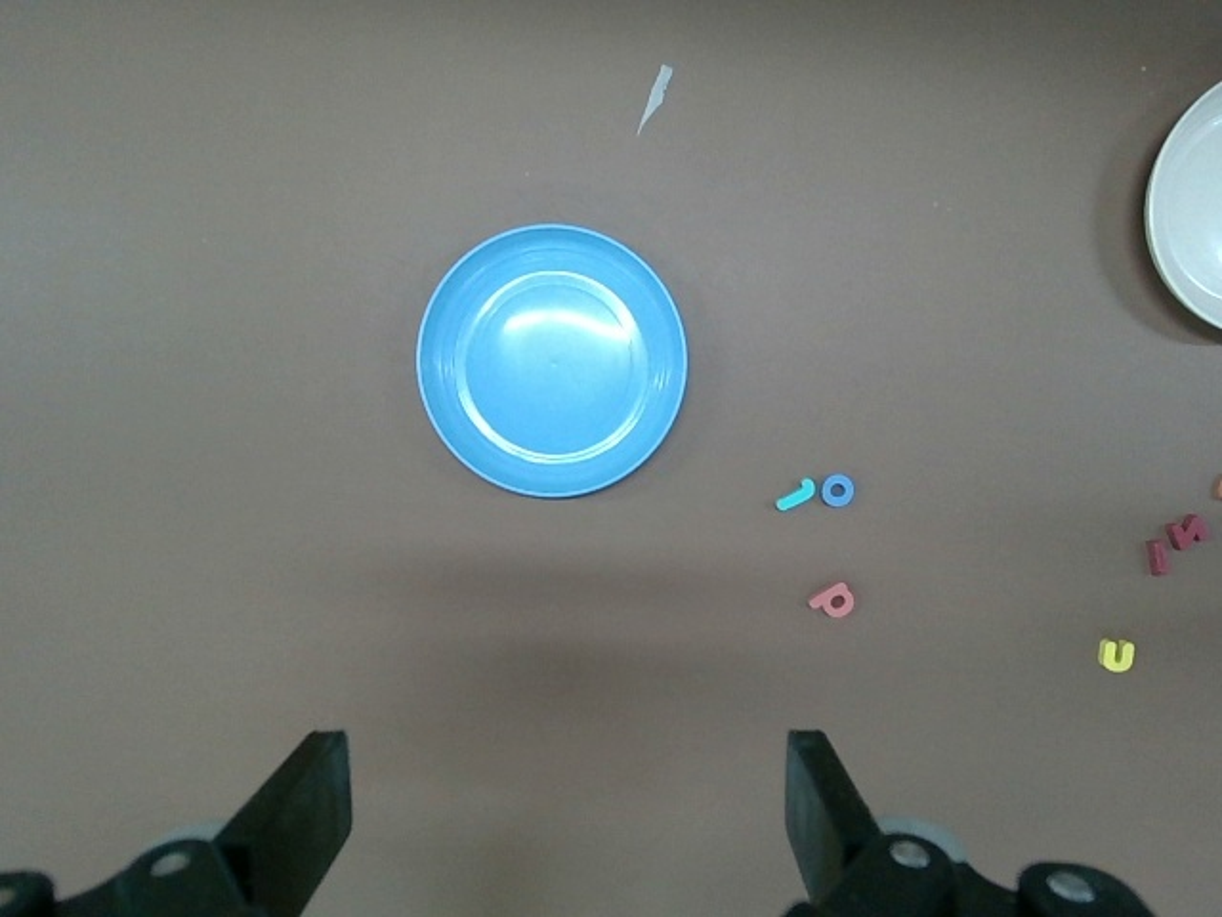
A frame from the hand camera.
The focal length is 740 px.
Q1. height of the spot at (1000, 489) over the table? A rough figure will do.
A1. Around 0 millimetres

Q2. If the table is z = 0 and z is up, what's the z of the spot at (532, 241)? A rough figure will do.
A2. Around 16 millimetres

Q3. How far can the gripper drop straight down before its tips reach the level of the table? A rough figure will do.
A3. Around 409 millimetres

